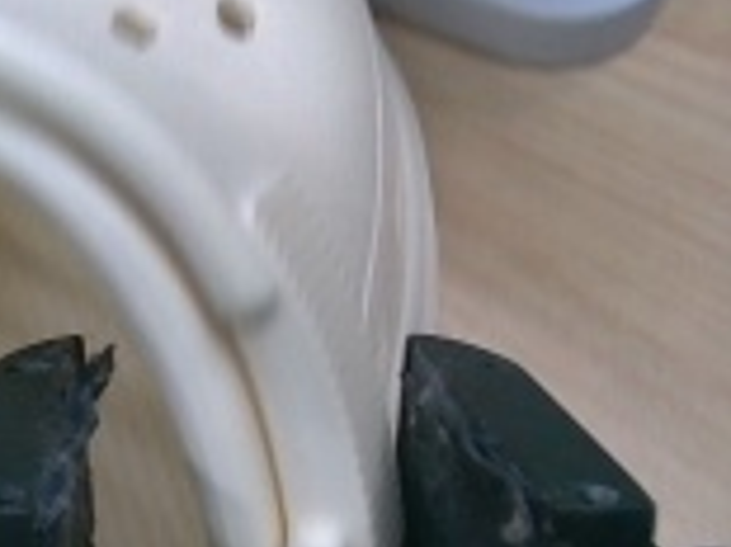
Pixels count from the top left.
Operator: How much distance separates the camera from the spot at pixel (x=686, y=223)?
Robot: Looks like 19.5 cm.
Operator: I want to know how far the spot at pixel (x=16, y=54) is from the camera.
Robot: I'd say 8.2 cm.
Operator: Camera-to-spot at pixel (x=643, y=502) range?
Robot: I'd estimate 7.6 cm.
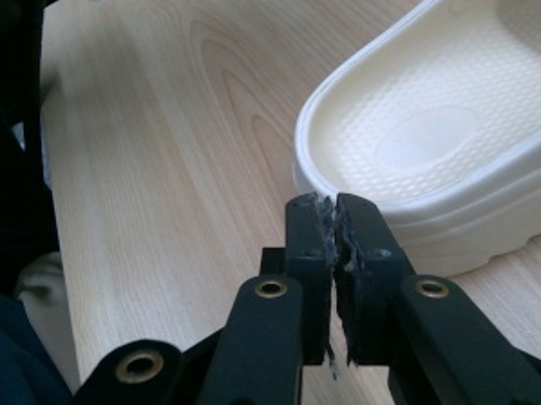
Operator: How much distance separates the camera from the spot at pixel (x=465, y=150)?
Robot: Looks like 15.6 cm.
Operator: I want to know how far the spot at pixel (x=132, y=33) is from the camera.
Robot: I'd say 30.8 cm.
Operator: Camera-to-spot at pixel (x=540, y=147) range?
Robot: I'd estimate 9.2 cm.
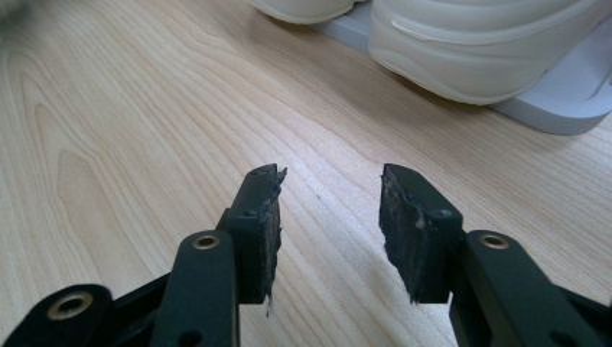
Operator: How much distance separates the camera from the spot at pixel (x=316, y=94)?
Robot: Looks like 18.7 cm.
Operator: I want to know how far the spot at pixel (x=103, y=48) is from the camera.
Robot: I'd say 24.8 cm.
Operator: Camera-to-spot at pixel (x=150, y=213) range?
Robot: I'd estimate 16.5 cm.
